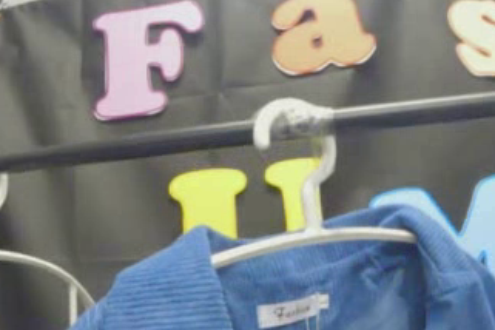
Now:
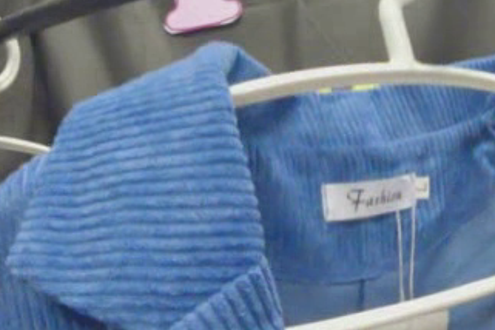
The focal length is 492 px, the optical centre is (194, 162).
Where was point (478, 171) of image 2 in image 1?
[363, 287]
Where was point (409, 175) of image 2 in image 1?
[315, 294]
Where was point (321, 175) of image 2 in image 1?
[257, 299]
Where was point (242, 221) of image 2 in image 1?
out of view
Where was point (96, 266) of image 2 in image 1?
out of view
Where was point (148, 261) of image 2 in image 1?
out of view
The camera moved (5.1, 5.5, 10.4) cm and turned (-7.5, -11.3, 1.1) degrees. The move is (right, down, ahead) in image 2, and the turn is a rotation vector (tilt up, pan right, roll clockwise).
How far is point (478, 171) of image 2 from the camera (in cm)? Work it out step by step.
Same point in image 1: (363, 287)
Lens distortion: too large to triangulate
Depth ≈ 23.2 cm
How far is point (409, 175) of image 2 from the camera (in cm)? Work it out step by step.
Same point in image 1: (315, 294)
Lens distortion: too large to triangulate
Depth ≈ 22.8 cm
